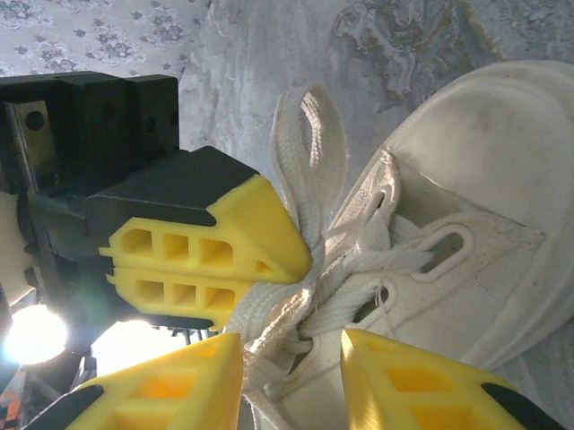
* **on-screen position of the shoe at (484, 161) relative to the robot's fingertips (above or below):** Above.
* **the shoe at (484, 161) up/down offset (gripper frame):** 0.040 m up.
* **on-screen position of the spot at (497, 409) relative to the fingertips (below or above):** Below.
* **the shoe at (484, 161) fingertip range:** 0.082 m.
